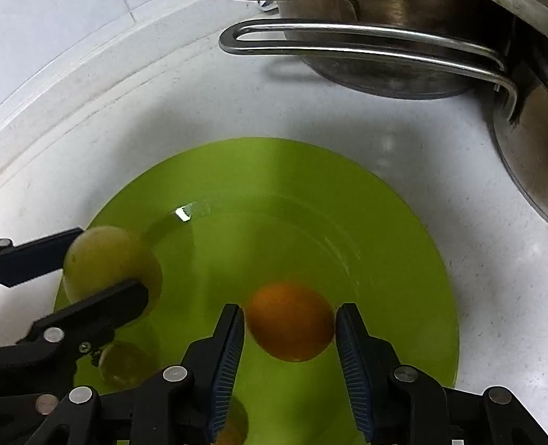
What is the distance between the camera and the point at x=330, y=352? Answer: The point at x=330, y=352 appears at a camera distance of 14.1cm.
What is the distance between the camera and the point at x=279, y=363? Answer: The point at x=279, y=363 appears at a camera distance of 14.4cm.
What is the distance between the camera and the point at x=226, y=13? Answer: The point at x=226, y=13 appears at a camera distance of 28.4cm.
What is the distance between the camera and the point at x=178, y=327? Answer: The point at x=178, y=327 appears at a camera distance of 16.2cm.
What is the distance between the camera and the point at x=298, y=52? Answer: The point at x=298, y=52 appears at a camera distance of 14.9cm.
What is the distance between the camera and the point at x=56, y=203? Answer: The point at x=56, y=203 appears at a camera distance of 23.3cm.
